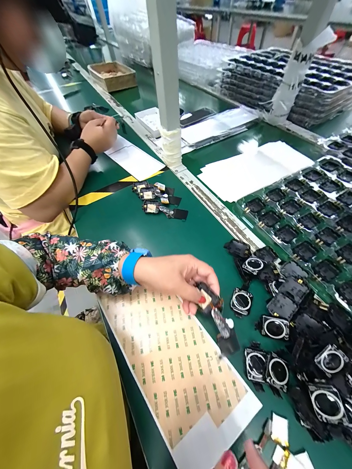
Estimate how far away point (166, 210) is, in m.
0.398
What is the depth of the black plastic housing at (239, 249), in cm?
34.2
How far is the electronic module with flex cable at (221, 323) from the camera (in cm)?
23.2
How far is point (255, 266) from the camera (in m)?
0.303
